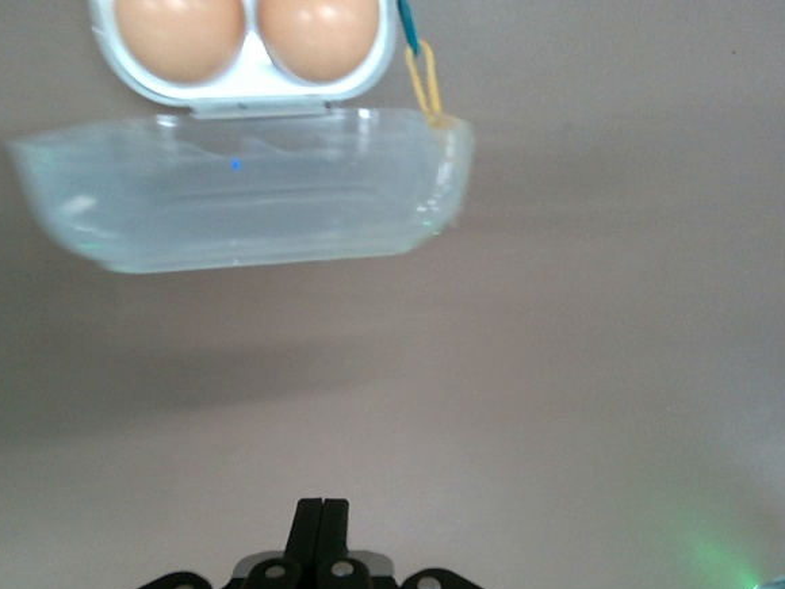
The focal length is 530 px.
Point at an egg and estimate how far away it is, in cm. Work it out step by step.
Pixel: (317, 39)
Edge pixels: (263, 41), (374, 41)
Apparent size = 374 - 263 = 111 px
True size ≈ 3.8 cm
Depth = focal length × true size / apparent size = 530 × 3.8 / 111 = 18.1 cm
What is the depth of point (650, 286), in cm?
30.3
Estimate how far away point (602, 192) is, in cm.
27.0
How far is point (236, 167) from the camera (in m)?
0.235
